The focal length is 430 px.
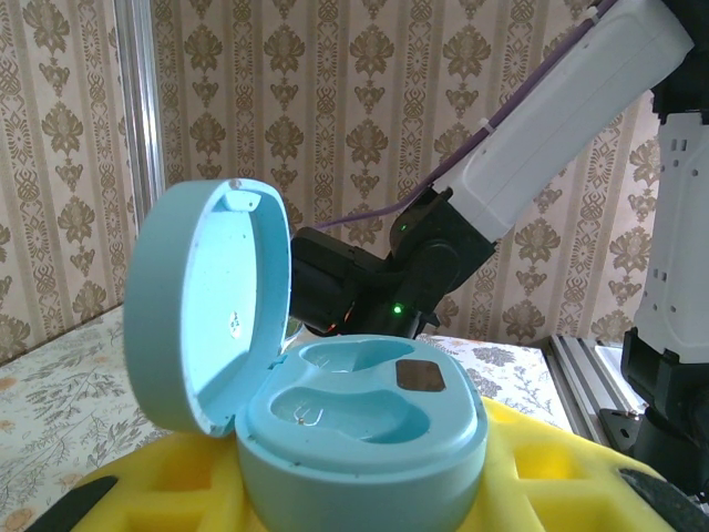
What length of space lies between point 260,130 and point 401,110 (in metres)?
0.239

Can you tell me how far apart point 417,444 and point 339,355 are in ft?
0.124

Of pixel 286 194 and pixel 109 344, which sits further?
pixel 286 194

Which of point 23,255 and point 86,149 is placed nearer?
point 23,255

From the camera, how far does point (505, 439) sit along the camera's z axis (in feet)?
0.227

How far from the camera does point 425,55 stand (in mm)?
644

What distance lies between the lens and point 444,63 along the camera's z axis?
641 mm

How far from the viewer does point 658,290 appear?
35.7 centimetres

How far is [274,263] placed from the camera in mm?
101

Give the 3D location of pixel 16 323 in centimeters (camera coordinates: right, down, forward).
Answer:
(-46.7, 7.7, 58.3)

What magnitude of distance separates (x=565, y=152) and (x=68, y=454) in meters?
0.512

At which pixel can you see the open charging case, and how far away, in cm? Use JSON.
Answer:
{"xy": [366, 427], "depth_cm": 6.8}

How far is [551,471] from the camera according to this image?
0.068 meters

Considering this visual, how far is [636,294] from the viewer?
67.0 cm

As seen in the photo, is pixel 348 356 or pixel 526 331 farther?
pixel 526 331

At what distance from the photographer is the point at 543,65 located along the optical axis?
302mm

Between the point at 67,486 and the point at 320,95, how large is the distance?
1.957ft

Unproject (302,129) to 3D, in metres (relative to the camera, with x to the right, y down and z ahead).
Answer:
(-0.091, -0.227, 0.711)
